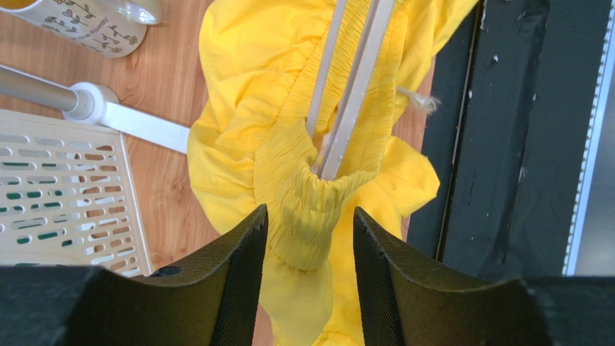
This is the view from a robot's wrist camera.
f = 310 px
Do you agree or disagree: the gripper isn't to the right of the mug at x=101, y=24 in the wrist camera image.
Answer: Disagree.
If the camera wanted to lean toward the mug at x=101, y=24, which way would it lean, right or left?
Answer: Left.
